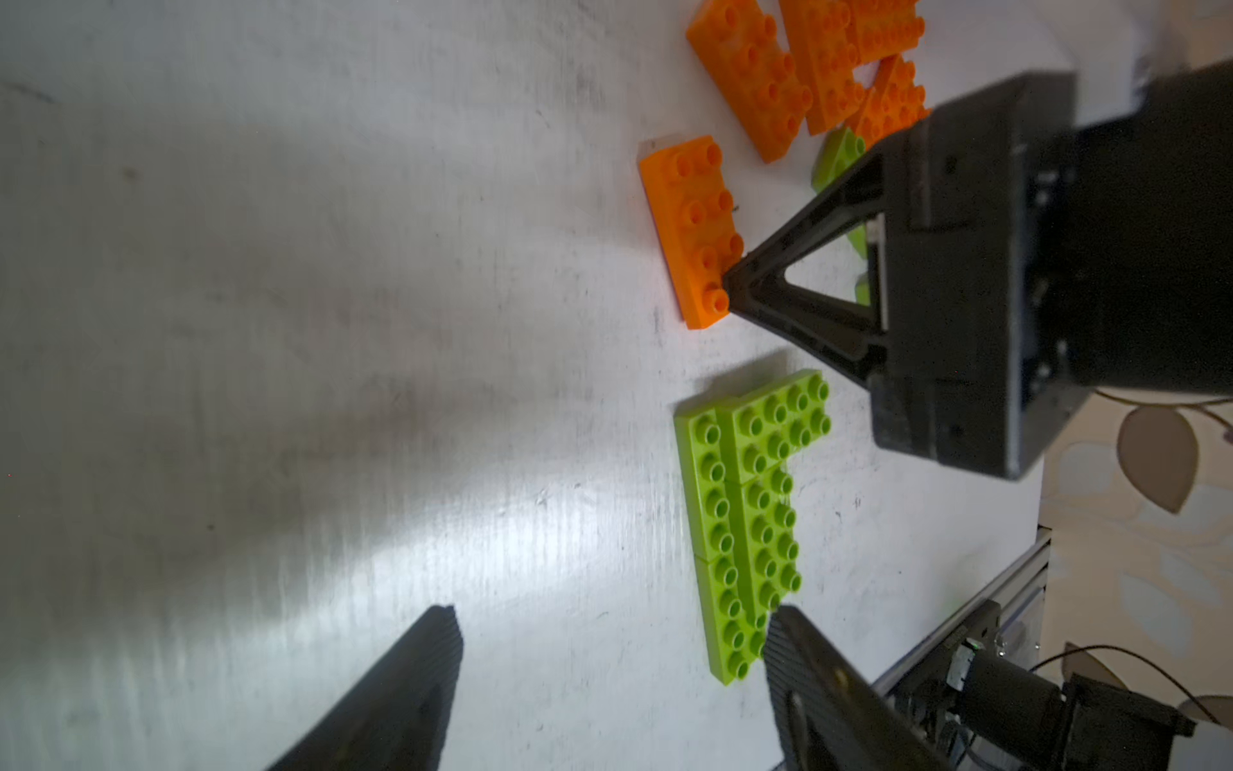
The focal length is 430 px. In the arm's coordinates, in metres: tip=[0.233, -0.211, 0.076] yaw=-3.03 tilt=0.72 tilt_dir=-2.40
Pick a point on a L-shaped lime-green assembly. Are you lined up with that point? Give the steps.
L-shaped lime-green assembly: pixel (741, 508)
Where the gripper would land if it went straight down: (506, 530)
Gap right in the image: about 0.098 m
Gap up in the image: about -0.006 m (measured parallel to the ground, though from here the point appears above the landing spot)
Image right, in the arm's axes = (cos(yaw), sin(yaw)) = (cos(-3.03), sin(-3.03)) = (-0.994, -0.111)
Image up, in the arm's axes = (-sin(yaw), cos(yaw)) = (0.111, -0.994)
Move = gap right * image right + gap up * image up = 0.098 * (-0.994, -0.111) + (-0.006) * (0.111, -0.994) = (-0.098, -0.005) m
Goal = tip + move = (0.233, -0.211) + (-0.098, -0.005) = (0.135, -0.216) m
Distance to move = sqrt((-0.098)^2 + (-0.005)^2) = 0.098 m
Lined up (within 0.02 m)? 0.098 >= 0.02, so no
